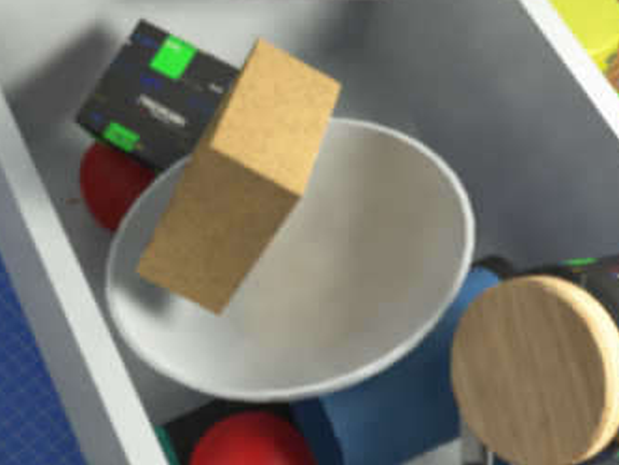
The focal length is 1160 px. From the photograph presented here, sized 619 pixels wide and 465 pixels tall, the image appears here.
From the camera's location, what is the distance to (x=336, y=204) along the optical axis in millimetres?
604

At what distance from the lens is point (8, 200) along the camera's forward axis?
1.833 ft

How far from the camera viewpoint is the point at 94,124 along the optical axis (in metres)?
0.65

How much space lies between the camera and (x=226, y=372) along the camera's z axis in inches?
21.23

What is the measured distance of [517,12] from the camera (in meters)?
0.64

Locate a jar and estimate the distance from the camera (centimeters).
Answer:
(590, 359), 45.7 centimeters

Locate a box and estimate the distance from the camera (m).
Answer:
(155, 98), 0.646 m

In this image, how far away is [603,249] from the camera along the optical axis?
631 mm

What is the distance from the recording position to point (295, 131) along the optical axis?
51.0 cm

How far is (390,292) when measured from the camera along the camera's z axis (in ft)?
1.85
